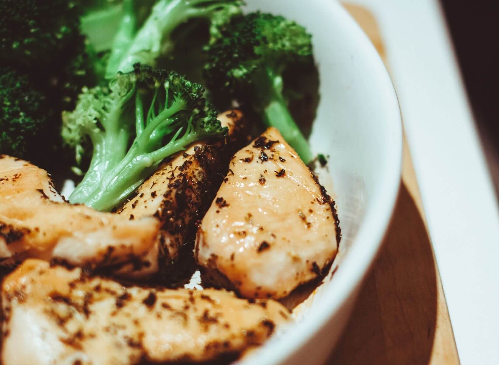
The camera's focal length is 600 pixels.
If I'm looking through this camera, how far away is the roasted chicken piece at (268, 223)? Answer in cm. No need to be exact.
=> Approx. 18 cm
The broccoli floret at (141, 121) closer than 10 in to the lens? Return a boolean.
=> True
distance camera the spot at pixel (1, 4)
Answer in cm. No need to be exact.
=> Approx. 21 cm
